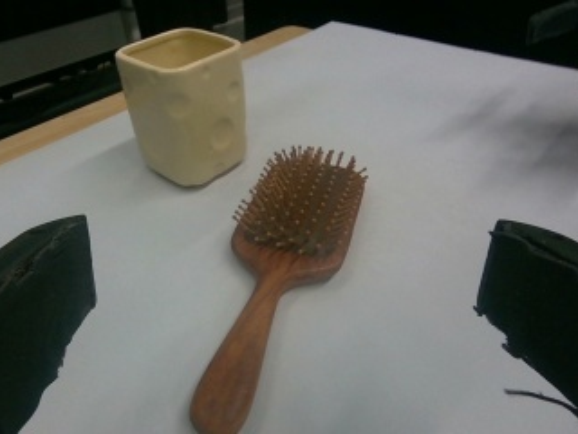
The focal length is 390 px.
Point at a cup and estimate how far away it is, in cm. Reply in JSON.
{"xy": [181, 76], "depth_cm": 28.6}
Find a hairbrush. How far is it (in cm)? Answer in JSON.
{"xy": [289, 239], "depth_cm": 27.3}
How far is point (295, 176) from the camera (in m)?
0.303
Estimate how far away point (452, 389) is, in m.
0.215
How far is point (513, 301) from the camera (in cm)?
8.1
